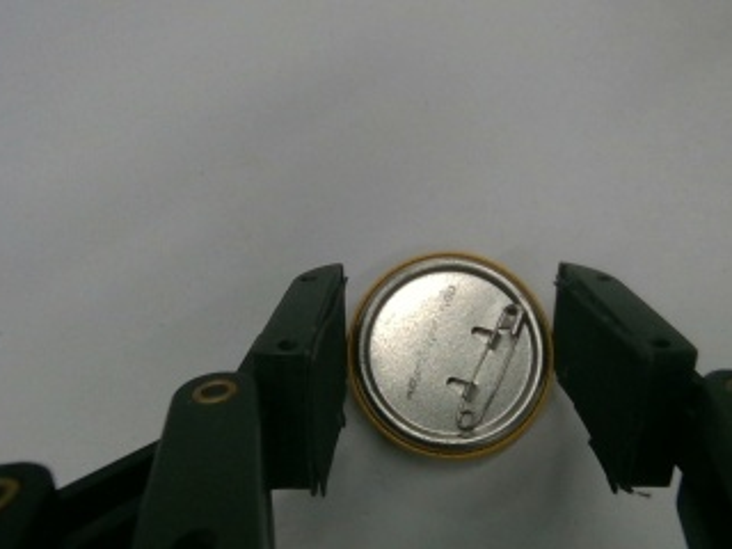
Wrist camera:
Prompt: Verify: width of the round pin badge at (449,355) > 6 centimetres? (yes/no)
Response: no

